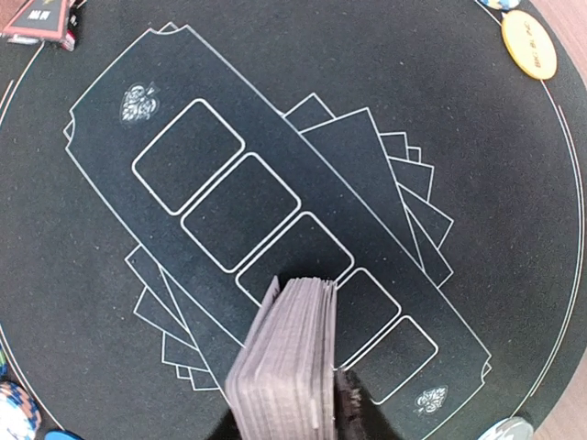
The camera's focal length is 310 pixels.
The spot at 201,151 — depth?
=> 13.1 cm.
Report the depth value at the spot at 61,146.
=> 12.4 cm.
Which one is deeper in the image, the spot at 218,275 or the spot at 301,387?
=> The spot at 218,275.
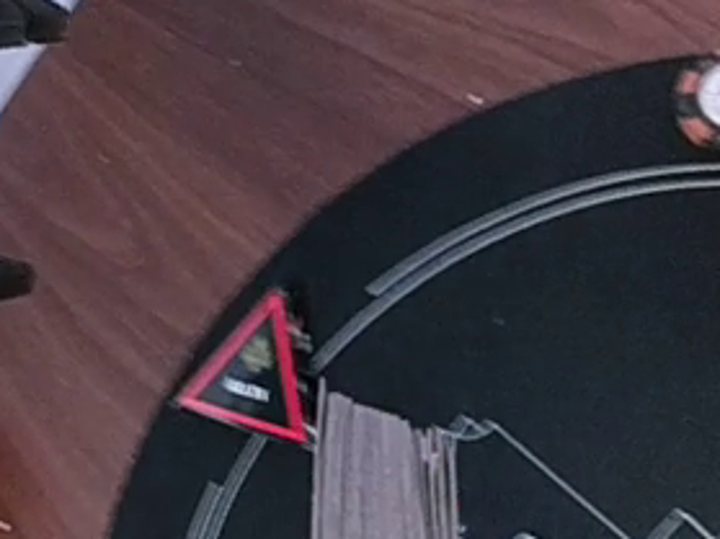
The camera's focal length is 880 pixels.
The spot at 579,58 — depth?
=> 32.7 cm.
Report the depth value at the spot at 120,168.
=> 42.6 cm.
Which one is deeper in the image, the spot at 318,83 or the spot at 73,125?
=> The spot at 73,125.
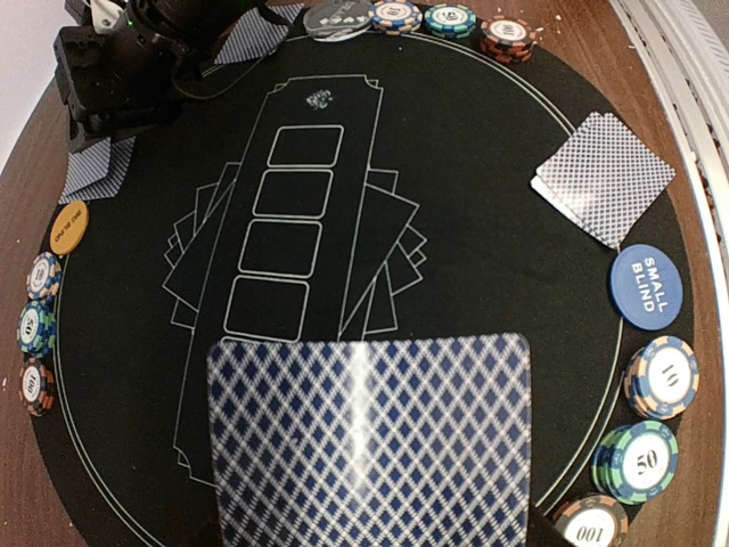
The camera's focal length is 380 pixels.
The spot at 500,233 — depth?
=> 19.5 cm.
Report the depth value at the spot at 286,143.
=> 23.4 cm.
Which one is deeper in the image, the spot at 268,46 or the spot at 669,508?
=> The spot at 268,46.
